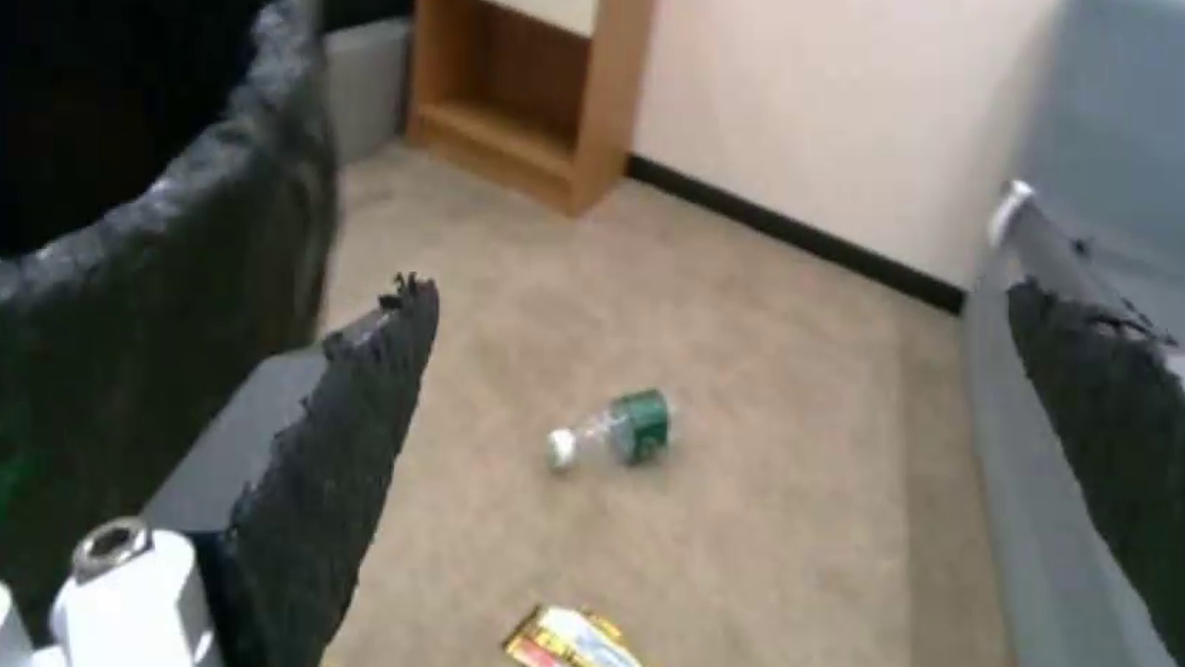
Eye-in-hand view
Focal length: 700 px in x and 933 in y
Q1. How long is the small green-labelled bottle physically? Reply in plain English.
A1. close to 0.152 m

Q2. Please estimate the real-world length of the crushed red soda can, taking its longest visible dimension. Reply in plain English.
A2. There isn't a crushed red soda can in this view.

